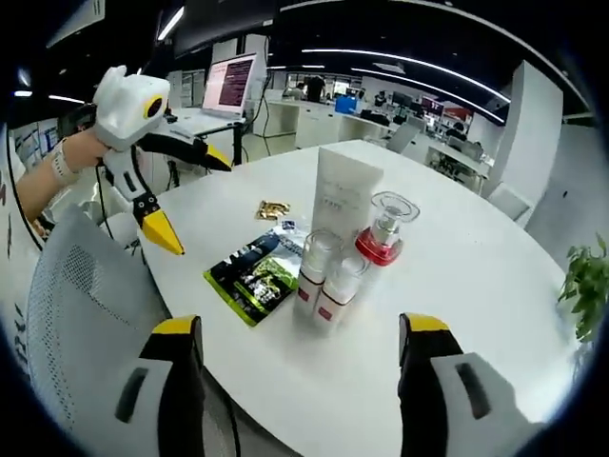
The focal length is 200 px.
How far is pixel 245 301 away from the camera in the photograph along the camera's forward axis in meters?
0.241

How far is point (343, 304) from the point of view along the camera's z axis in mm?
171

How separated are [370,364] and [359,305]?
0.080 meters

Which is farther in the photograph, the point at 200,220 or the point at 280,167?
the point at 280,167

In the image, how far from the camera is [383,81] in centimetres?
391.2

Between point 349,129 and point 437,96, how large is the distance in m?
3.426

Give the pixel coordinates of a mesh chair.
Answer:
(81,314)

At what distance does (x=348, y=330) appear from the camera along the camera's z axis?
0.224 meters

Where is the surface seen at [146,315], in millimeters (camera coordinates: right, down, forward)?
(-220, 123, 201)

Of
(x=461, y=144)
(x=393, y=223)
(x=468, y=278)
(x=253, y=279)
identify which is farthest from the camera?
(x=461, y=144)

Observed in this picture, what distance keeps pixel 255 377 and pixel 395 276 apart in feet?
0.839

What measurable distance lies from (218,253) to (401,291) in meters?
0.295

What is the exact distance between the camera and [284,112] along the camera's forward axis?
325.3 centimetres

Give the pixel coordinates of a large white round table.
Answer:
(495,286)

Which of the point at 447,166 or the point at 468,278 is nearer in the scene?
the point at 468,278

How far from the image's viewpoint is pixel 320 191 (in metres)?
0.180

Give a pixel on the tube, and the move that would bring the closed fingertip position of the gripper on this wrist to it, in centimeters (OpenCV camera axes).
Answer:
[341, 205], offset (2.3, -7.6, 4.5)

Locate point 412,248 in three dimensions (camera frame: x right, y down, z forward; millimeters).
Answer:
(223, 39, 360)

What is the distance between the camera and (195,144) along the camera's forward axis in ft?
0.718

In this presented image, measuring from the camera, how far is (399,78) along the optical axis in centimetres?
365.1
